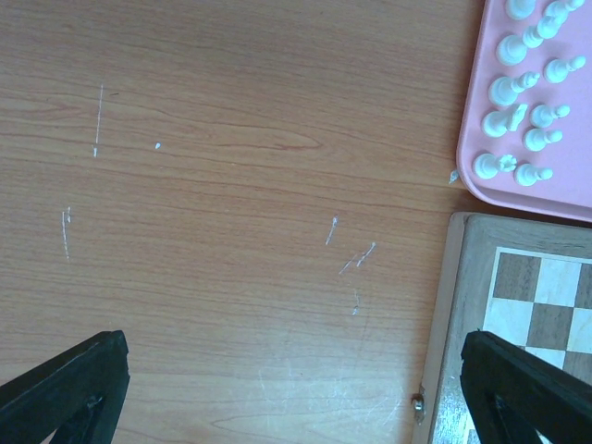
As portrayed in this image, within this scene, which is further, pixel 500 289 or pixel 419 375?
pixel 419 375

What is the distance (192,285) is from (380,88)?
186 millimetres

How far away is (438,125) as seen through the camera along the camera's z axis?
254 mm

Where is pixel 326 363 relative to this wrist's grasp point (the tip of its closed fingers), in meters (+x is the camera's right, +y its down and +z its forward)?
(0.023, 0.065, 0.161)

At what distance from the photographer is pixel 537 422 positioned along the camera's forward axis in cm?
6.7

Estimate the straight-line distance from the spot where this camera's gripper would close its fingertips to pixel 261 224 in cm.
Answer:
15.7

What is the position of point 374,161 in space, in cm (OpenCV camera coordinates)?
(5.7, -4.3, 25.1)

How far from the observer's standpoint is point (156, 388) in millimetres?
247

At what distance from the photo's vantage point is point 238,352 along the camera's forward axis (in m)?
0.250

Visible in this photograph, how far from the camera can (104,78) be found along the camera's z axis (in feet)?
0.762

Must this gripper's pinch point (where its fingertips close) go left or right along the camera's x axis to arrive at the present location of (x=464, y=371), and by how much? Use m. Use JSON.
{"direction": "right", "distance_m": 0.045}

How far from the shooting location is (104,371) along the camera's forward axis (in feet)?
0.274

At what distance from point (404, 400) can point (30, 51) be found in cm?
34.7

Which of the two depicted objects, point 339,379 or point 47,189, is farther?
point 339,379

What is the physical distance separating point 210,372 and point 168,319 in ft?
0.153

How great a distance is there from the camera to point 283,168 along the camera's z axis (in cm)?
24.6

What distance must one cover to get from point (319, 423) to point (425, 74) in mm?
258

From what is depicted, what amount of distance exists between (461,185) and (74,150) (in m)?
0.265

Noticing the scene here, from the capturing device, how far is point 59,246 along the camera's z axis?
236mm

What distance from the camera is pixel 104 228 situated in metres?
0.238

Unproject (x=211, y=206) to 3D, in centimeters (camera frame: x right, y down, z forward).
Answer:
(-5.4, -1.1, 24.3)

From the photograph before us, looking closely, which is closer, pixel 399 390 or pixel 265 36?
pixel 265 36

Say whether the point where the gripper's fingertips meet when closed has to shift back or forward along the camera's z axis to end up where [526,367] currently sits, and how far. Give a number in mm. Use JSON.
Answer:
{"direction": "back", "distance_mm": 25}

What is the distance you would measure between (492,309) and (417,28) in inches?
7.80

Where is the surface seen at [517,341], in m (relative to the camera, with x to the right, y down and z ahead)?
(0.152, 0.080, 0.242)
